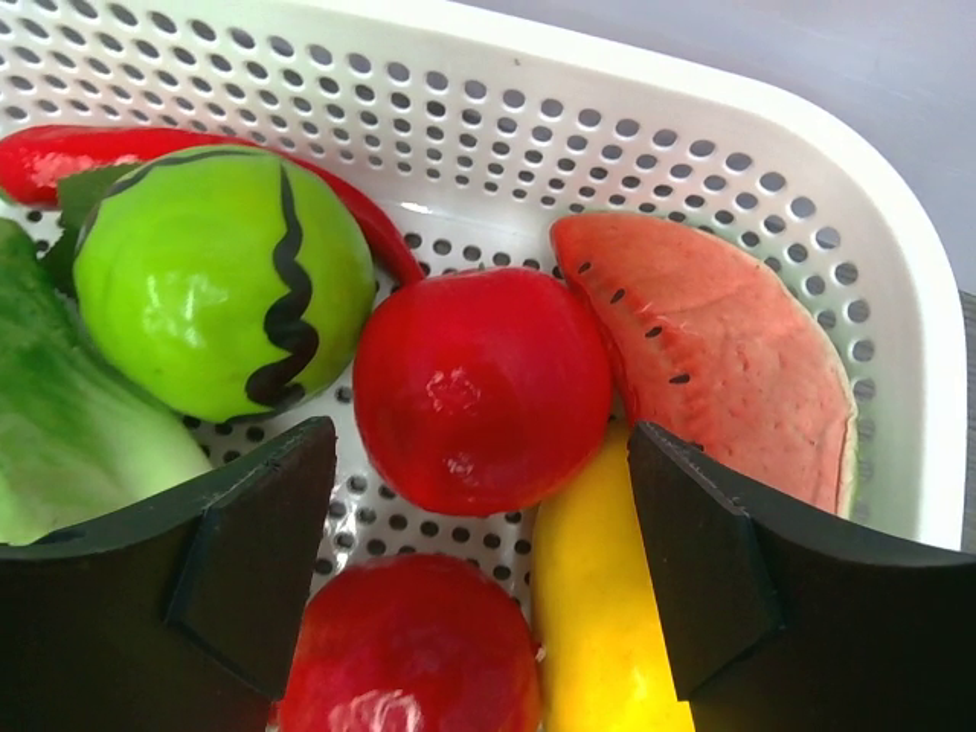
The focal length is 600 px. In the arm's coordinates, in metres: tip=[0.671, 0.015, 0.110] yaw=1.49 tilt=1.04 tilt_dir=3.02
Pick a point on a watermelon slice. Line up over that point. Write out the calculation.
Watermelon slice: at (723, 362)
Going straight down, the gripper lands at: (476, 439)
Error right in the picture ≈ 0.074 m
Error up in the picture ≈ 0.024 m
Picture right, in the arm's axes = (cos(yaw), sin(yaw)) = (cos(1.49), sin(1.49)) = (0.081, 0.997)
Picture up, in the arm's axes = (-sin(yaw), cos(yaw)) = (-0.997, 0.081)
Move = error right · picture right + error up · picture up = 0.074 · (0.081, 0.997) + 0.024 · (-0.997, 0.081) = (-0.018, 0.076) m
Goal = tip + move = (0.671, 0.015) + (-0.018, 0.076) = (0.653, 0.091) m
Distance to move = √((-0.018)² + 0.076²) = 0.078 m
Already lined up (within 0.02 m)? 0.078 ≥ 0.02, so no
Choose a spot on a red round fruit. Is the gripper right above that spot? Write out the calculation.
Red round fruit: at (482, 382)
Going straight down, the gripper lands at: (476, 439)
Error right in the picture ≈ 0.001 m
Error up in the picture ≈ 0.015 m
Picture right, in the arm's axes = (cos(yaw), sin(yaw)) = (cos(1.49), sin(1.49)) = (0.081, 0.997)
Picture up, in the arm's axes = (-sin(yaw), cos(yaw)) = (-0.997, 0.081)
Move = error right · picture right + error up · picture up = 0.001 · (0.081, 0.997) + 0.015 · (-0.997, 0.081) = (-0.015, 0.002) m
Goal = tip + move = (0.671, 0.015) + (-0.015, 0.002) = (0.656, 0.017) m
Distance to move = √((-0.015)² + 0.002²) = 0.015 m
Lined up (within 0.02 m)? 0.015 < 0.02, so yes
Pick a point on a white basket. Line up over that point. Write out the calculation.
White basket: at (482, 122)
Going straight down, the gripper lands at: (476, 439)
Error right in the picture ≈ 0.002 m
Error up in the picture ≈ 0.101 m
Picture right, in the arm's axes = (cos(yaw), sin(yaw)) = (cos(1.49), sin(1.49)) = (0.081, 0.997)
Picture up, in the arm's axes = (-sin(yaw), cos(yaw)) = (-0.997, 0.081)
Move = error right · picture right + error up · picture up = 0.002 · (0.081, 0.997) + 0.101 · (-0.997, 0.081) = (-0.101, 0.010) m
Goal = tip + move = (0.671, 0.015) + (-0.101, 0.010) = (0.570, 0.025) m
Distance to move = √((-0.101)² + 0.010²) = 0.101 m
Already lined up (within 0.02 m)? 0.101 ≥ 0.02, so no
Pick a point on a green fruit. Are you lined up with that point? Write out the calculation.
Green fruit: at (224, 285)
Going straight down, the gripper lands at: (476, 439)
Error right in the picture ≈ -0.064 m
Error up in the picture ≈ 0.037 m
Picture right, in the arm's axes = (cos(yaw), sin(yaw)) = (cos(1.49), sin(1.49)) = (0.081, 0.997)
Picture up, in the arm's axes = (-sin(yaw), cos(yaw)) = (-0.997, 0.081)
Move = error right · picture right + error up · picture up = -0.064 · (0.081, 0.997) + 0.037 · (-0.997, 0.081) = (-0.042, -0.061) m
Goal = tip + move = (0.671, 0.015) + (-0.042, -0.061) = (0.629, -0.046) m
Distance to move = √((-0.042)² + (-0.061)²) = 0.074 m
Lined up (within 0.02 m)? 0.074 ≥ 0.02, so no
